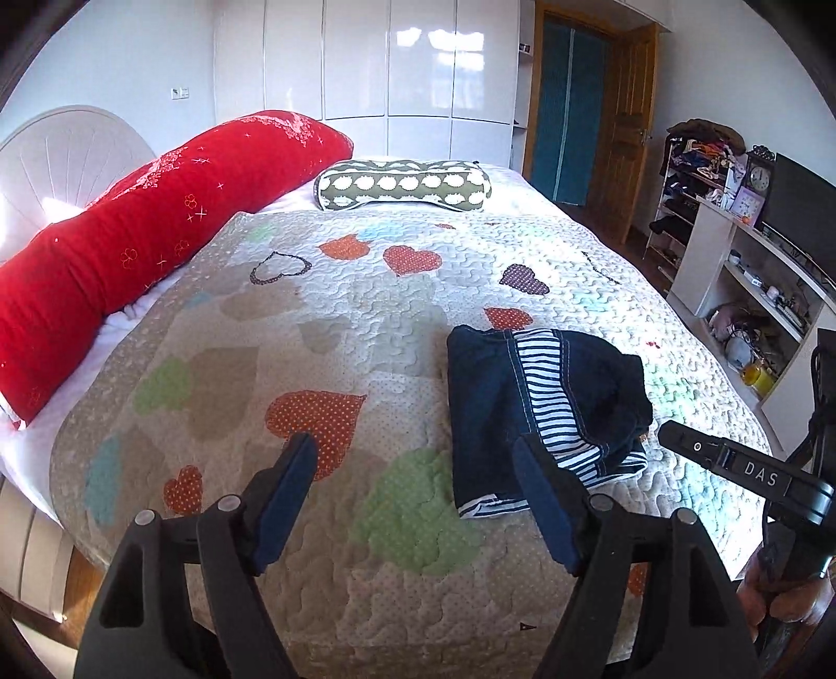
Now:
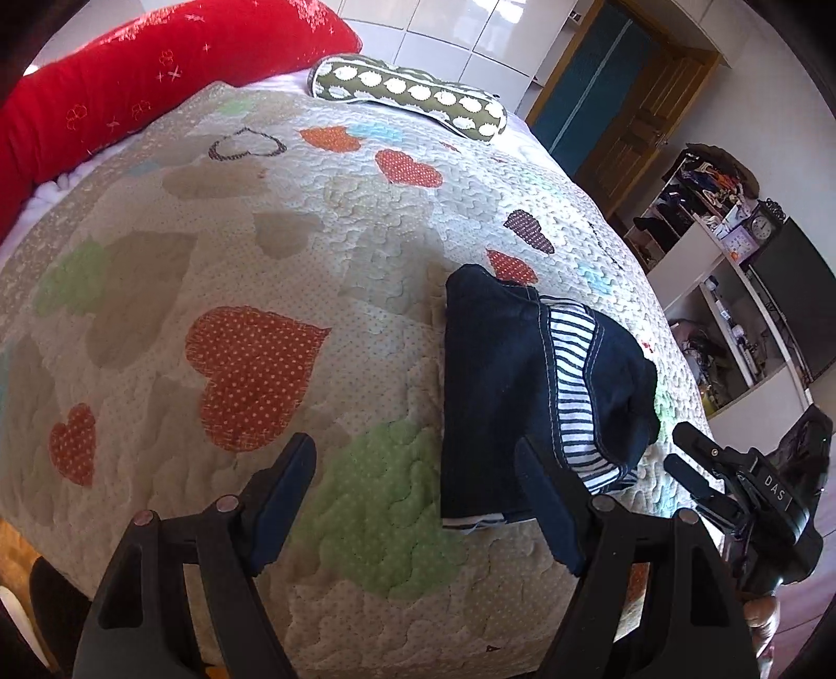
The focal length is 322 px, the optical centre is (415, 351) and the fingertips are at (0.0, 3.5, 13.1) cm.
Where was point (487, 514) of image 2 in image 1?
[483, 496]
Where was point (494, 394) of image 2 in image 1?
[481, 414]
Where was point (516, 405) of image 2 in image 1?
[500, 418]
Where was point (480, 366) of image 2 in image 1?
[470, 397]
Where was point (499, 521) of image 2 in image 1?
[494, 501]
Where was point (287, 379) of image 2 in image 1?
[339, 432]
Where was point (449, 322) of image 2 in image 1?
[448, 373]
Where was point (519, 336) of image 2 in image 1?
[495, 368]
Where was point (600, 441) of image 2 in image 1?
[585, 431]
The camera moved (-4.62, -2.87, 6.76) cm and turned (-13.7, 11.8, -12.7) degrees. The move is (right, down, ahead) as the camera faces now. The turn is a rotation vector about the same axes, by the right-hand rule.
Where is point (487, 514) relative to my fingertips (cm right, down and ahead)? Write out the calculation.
Same point in image 1: (483, 496)
Lens distortion: large, but it has little effect on this depth
With the camera's turn undone = (483, 496) rotated by (13.7, -11.8, 12.7) degrees = (391, 413)
Disparity in y = 413 - 514 = -101 px
Pixels from centre = 413 - 351 = 62 px
Depth = (focal length × move down - pixels from centre × move ahead) / disparity = (322 × (-2.87) - 62 × 6.76) / (-101) = (-924.14 - 419.12) / (-101) = -1343.26 / (-101) = 13.3 cm
Right of the camera ≈ 3.3 cm
Down from the camera ≈ 7.6 cm
From the fingertips = (right, down, depth) - fingertips = (3.3, 7.6, 13.3) - (0.0, 3.5, 13.1) = (3.3, 4.1, 0.2) cm
Between the fingers? no
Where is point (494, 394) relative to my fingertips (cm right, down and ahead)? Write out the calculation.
Same point in image 1: (481, 414)
Lens distortion: small
With the camera's turn undone = (481, 414) rotated by (13.7, -11.8, 12.7) degrees = (407, 341)
Disparity in x = 407 - 494 = -87 px
Pixels from centre = 407 - 415 = -8 px
Depth = (focal length × move right - pixels from centre × move ahead) / disparity = (322 × (-4.62) - (-8) × 6.76) / (-87) = (-1487.64 - (-54.08)) / (-87) = -1433.56 / (-87) = 16.5 cm
Right of the camera ≈ 4.2 cm
Down from the camera ≈ 2.3 cm
From the fingertips = (right, down, depth) - fingertips = (4.2, 2.3, 16.5) - (0.0, 3.5, 13.1) = (4.2, -1.2, 3.4) cm
Between the fingers? no
